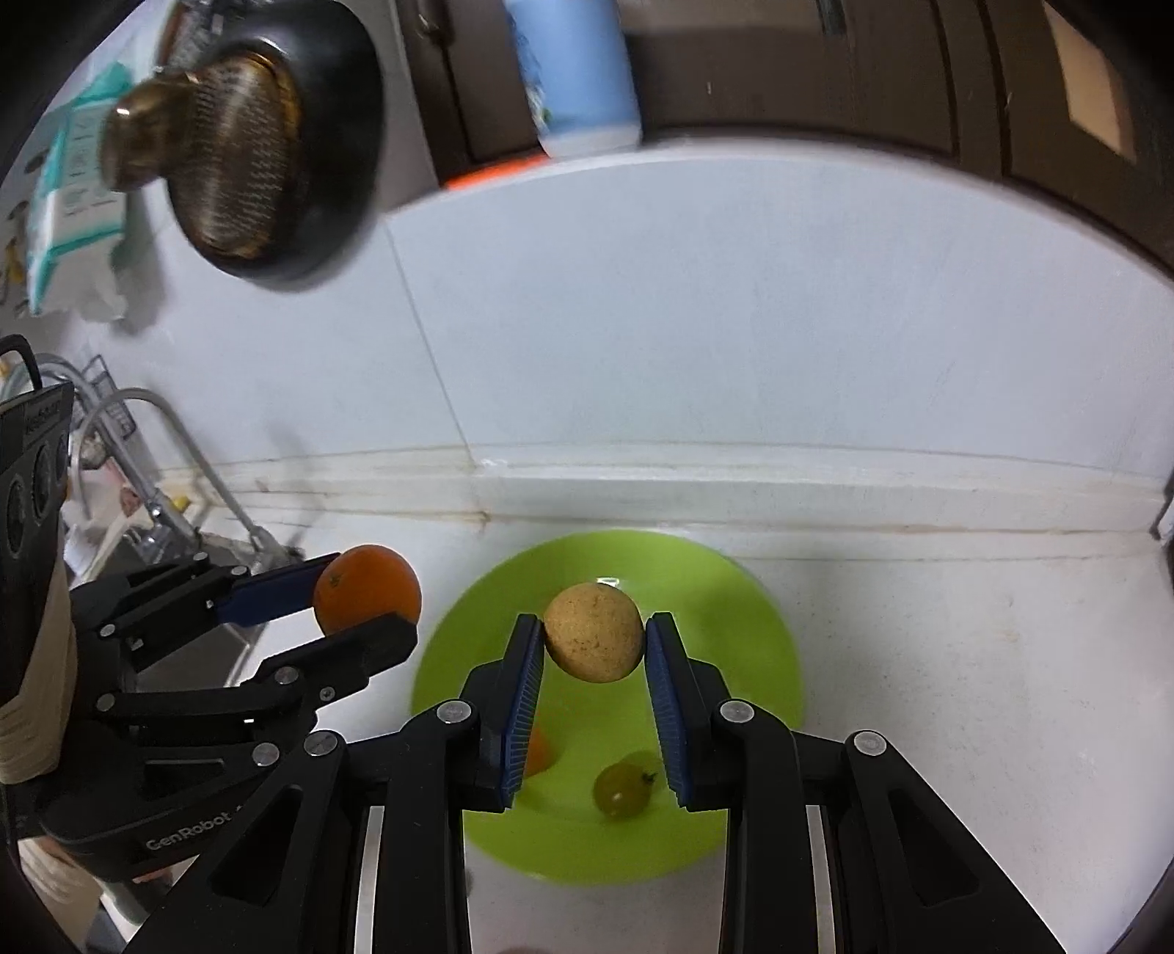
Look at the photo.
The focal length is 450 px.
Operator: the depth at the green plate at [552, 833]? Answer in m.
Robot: 0.180 metres.
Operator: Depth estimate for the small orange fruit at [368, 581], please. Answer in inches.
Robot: 5.4 inches.
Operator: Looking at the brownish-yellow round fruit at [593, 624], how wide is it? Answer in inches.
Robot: 1.0 inches.
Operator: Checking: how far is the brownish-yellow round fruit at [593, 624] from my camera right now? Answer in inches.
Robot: 4.3 inches.
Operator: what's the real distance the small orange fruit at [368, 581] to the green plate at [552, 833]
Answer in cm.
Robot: 15.2 centimetres.
